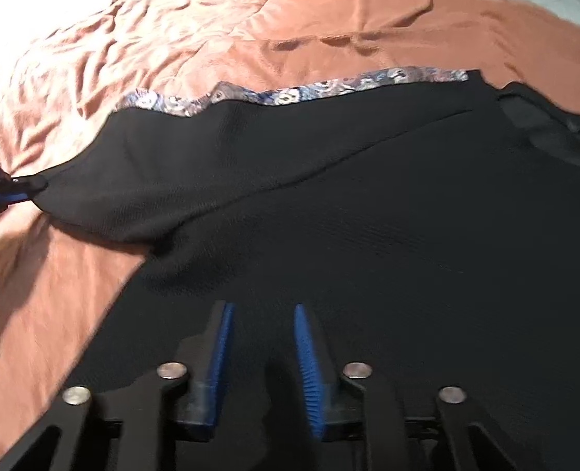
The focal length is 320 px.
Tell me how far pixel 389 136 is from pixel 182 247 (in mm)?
176

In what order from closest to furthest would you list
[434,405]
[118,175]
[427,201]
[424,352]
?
[434,405] < [424,352] < [427,201] < [118,175]

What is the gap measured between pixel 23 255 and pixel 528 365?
0.403 metres

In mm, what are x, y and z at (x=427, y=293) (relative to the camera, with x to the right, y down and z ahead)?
(70, 29, 156)

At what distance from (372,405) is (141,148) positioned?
302mm

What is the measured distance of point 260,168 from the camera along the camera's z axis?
0.242 metres

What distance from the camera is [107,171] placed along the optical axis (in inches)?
10.96

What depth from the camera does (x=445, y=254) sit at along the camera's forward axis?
0.167 meters

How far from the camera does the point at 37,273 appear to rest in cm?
23.8

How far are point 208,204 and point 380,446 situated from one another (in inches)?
7.69

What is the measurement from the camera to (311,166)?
23.4cm

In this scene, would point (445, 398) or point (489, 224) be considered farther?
point (489, 224)

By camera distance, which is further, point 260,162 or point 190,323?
point 260,162

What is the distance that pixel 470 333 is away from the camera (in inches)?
5.49

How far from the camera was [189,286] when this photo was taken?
186 mm

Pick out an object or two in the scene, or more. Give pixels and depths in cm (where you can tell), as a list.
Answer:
- wrinkled bedspread (216,18)
- knit garment (397,200): 19.9 cm
- blue-and-grey band (293,94)

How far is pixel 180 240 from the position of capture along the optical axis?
0.206 metres

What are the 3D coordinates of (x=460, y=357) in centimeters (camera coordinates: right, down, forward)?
(8.2, 5.7, 13.5)
